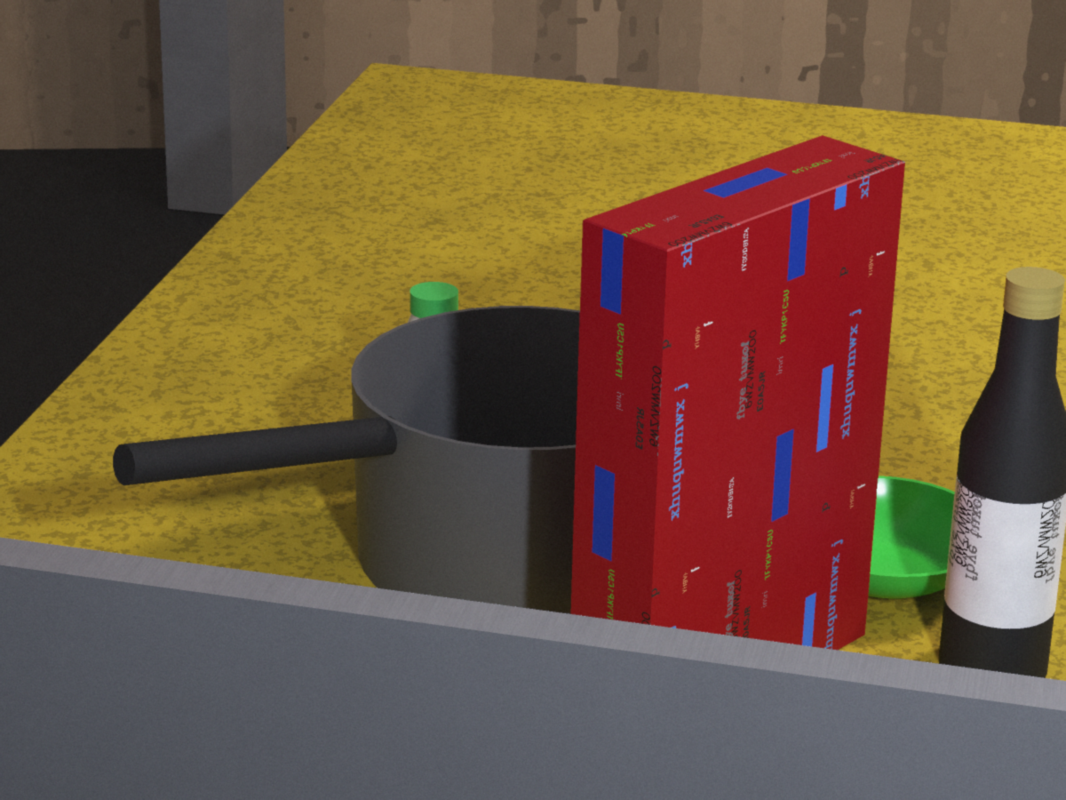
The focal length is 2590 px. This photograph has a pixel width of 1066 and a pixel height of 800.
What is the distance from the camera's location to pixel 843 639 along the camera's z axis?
1.445 m

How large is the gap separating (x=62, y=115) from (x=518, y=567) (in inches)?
125.37

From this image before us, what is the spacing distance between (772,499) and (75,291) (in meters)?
2.704

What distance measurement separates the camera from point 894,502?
1.565 meters

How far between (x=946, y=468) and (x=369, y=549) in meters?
0.393

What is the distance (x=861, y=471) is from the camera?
1.403 m

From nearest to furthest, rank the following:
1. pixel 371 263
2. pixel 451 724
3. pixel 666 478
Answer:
pixel 451 724 < pixel 666 478 < pixel 371 263

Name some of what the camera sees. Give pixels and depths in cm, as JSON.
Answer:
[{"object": "box", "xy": [737, 397], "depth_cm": 129.9}, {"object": "pot", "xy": [432, 483], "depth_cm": 143.1}]

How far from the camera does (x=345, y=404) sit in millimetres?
1724

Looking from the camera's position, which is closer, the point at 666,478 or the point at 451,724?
the point at 451,724

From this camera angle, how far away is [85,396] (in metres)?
1.726

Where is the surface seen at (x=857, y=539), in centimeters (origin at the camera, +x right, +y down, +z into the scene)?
(17.8, 7.6, 142.2)

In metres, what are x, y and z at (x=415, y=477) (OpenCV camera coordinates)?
(-0.065, 0.043, 1.437)

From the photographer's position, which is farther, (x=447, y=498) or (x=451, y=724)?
(x=447, y=498)

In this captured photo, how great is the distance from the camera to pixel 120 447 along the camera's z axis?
133.7 centimetres

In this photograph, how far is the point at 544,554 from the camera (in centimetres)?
143.6

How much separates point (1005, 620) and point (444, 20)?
3182 mm

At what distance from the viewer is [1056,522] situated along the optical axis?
4.506 ft
